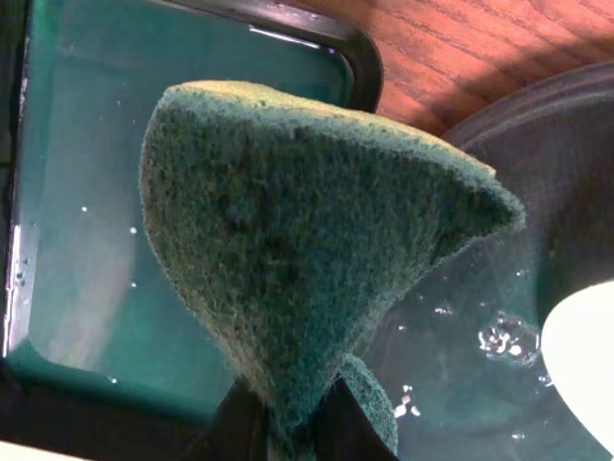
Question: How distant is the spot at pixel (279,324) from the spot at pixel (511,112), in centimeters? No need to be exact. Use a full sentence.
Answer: distance from the spot at pixel (511,112) to the spot at pixel (279,324) is roughly 20cm

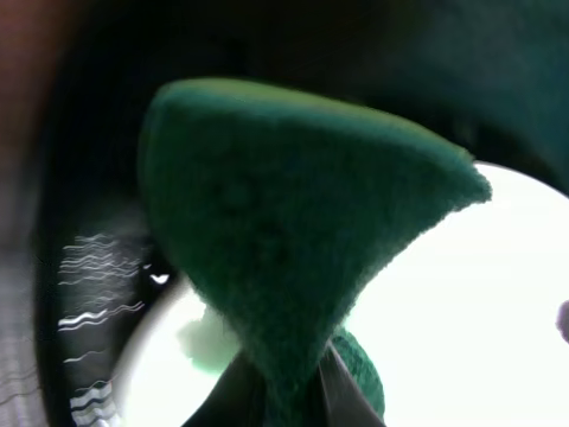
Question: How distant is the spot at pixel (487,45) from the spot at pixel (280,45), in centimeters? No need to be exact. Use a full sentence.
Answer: distance from the spot at pixel (280,45) to the spot at pixel (487,45) is roughly 7cm

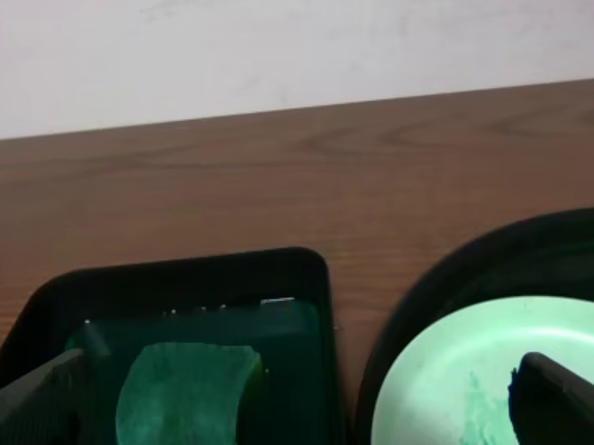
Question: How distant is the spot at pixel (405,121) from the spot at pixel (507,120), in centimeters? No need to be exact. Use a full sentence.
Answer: distance from the spot at pixel (507,120) to the spot at pixel (405,121) is roughly 11cm

